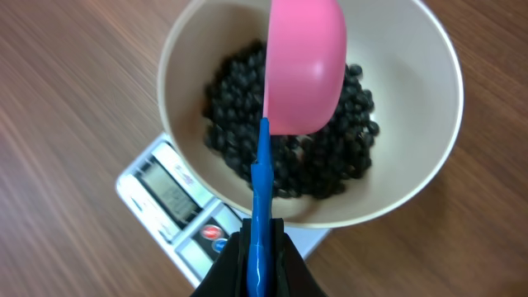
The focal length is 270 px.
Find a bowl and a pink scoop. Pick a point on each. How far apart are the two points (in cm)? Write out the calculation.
Bowl: pixel (398, 44), depth ≈ 17.6 cm
Pink scoop: pixel (307, 34), depth ≈ 10.8 cm
Offset across the image ≈ 7.6 cm
Depth offset = 17.6 - 10.8 = 6.8 cm
Straight-line distance = √(offset across the image² + depth offset²) = √(7.6² + 6.8²) = 10.2 cm
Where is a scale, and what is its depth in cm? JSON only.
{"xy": [190, 222], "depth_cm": 21.2}
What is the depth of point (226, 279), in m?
0.063
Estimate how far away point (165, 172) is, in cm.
22.3
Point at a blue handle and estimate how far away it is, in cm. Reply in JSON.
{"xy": [259, 256], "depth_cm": 7.1}
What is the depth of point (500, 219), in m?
0.220
